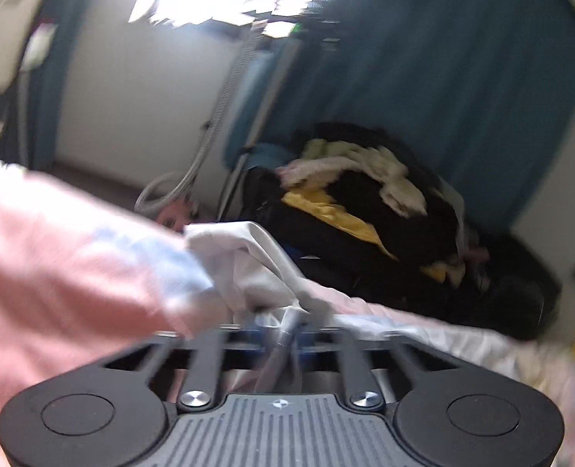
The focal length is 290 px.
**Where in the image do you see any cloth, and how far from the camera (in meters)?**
(x=253, y=270), 0.167 m

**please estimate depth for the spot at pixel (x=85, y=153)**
1.180 m

